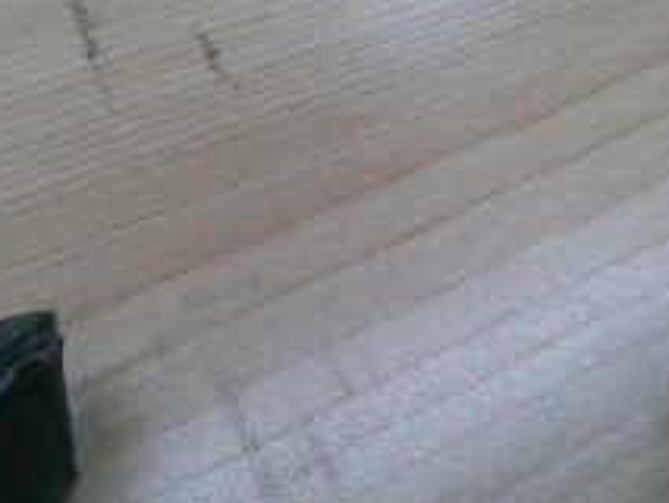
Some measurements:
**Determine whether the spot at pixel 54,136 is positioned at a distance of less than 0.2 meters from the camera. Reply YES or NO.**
YES.

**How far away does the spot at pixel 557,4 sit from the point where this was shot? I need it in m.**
0.141

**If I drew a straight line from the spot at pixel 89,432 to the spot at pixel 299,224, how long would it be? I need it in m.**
0.046

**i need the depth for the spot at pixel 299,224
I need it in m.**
0.114

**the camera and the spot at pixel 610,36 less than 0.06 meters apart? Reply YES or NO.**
NO.

